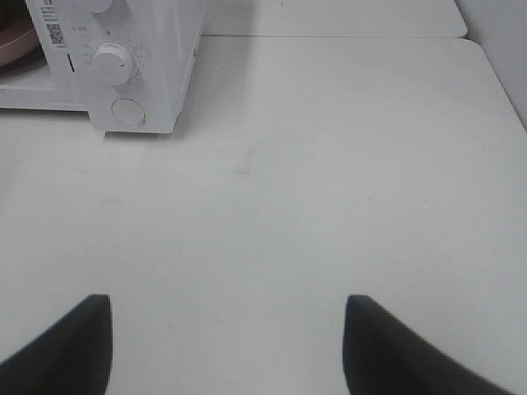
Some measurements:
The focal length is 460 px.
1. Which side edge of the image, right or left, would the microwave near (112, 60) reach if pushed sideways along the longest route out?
right
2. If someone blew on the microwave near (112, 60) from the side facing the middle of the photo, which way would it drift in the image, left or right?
left
